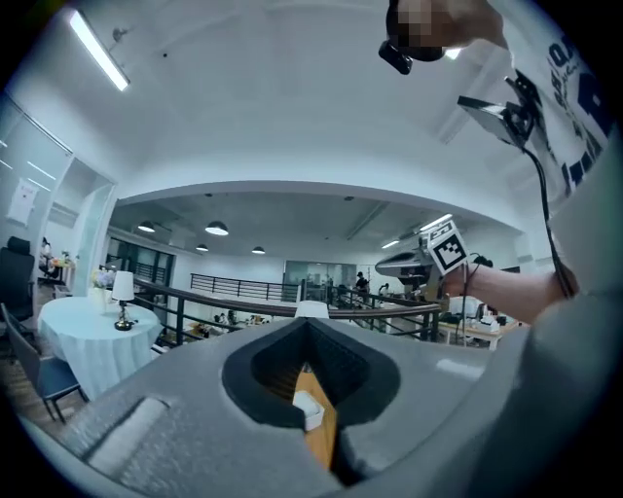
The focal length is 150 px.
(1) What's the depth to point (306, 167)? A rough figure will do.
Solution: Close to 5 ft.
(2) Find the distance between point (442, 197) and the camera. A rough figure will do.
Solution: Its depth is about 5 ft.
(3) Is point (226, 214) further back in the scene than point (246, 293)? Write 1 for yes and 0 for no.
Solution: 0
